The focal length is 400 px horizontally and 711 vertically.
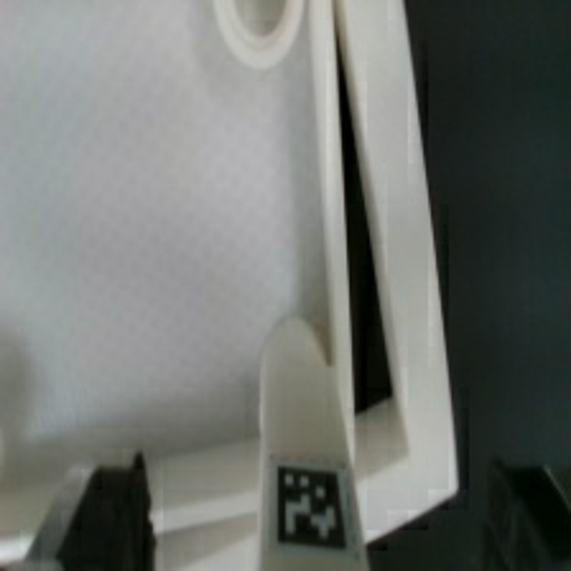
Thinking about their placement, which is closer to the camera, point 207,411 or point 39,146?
point 39,146

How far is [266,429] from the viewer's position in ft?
0.488

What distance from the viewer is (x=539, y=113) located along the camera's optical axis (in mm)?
187

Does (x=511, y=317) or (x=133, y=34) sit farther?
(x=511, y=317)

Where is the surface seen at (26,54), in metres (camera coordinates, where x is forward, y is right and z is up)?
(0.169, -0.111, 0.054)

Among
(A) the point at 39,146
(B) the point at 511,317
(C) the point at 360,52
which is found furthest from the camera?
(B) the point at 511,317

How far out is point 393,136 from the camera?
0.158 metres

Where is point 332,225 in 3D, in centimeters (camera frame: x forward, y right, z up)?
(17.2, 1.8, 1.3)

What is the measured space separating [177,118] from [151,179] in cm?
2.0

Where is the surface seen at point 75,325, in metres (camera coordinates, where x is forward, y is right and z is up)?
(0.194, -0.103, -0.012)

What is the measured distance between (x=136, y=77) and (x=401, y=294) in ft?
0.409

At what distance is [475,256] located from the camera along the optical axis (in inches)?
7.83

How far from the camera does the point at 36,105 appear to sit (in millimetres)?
174

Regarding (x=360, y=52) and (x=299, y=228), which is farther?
(x=299, y=228)

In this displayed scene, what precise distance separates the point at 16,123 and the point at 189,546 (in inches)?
5.22

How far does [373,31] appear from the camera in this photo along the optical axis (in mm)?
150

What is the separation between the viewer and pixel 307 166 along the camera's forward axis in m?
0.184

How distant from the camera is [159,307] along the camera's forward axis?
0.194 m

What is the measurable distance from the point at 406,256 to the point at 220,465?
0.372 ft

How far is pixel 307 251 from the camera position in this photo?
0.192 metres

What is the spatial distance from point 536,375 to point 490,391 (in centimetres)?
2.5

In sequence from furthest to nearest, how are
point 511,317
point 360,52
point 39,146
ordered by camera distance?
1. point 511,317
2. point 39,146
3. point 360,52

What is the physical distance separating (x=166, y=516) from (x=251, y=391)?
0.054 meters
